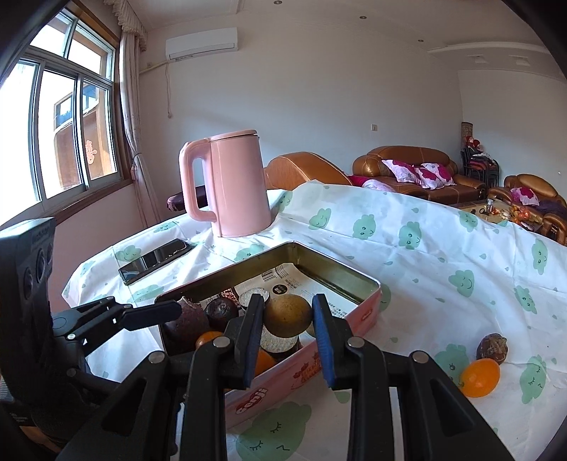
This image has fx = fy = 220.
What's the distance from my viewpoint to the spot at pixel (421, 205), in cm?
35.3
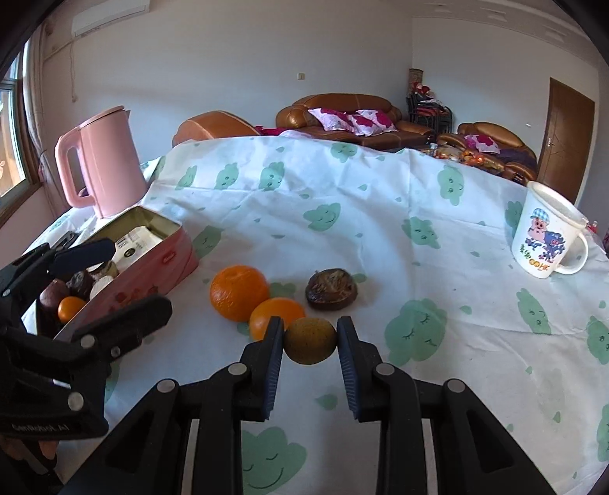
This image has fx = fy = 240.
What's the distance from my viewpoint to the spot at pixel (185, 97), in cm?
180.6
